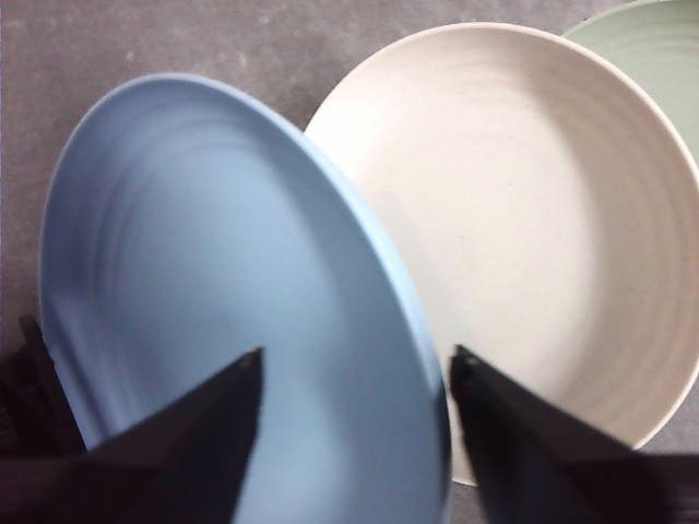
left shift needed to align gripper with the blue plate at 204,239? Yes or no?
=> Yes.
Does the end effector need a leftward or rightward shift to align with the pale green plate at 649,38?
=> Right, I think.
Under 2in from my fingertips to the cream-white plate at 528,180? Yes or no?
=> No.
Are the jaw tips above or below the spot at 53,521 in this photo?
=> The jaw tips appear above the spot at 53,521 in the photo.
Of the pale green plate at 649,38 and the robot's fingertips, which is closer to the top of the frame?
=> The pale green plate at 649,38 is nearer the top of the frame than the robot's fingertips.
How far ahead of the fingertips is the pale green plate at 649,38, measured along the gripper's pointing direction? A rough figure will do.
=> 21cm.
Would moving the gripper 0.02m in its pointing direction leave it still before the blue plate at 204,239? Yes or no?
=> Yes.
